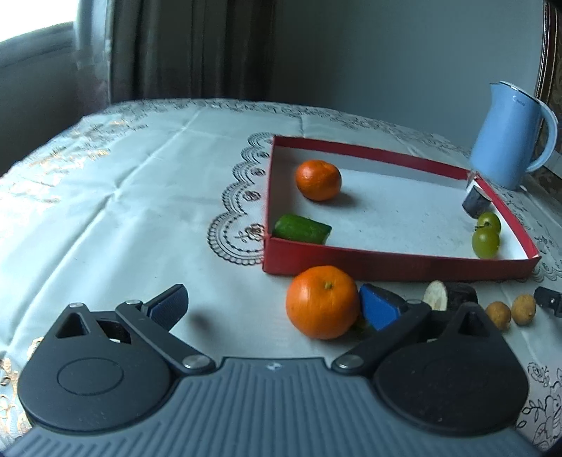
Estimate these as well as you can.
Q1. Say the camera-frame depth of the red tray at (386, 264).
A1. 16.6 centimeters

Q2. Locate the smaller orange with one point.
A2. (319, 179)

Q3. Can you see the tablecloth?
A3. yep

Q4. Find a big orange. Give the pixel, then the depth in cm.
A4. (322, 301), 12.8 centimeters

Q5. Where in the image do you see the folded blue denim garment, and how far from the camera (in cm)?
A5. folded blue denim garment not visible

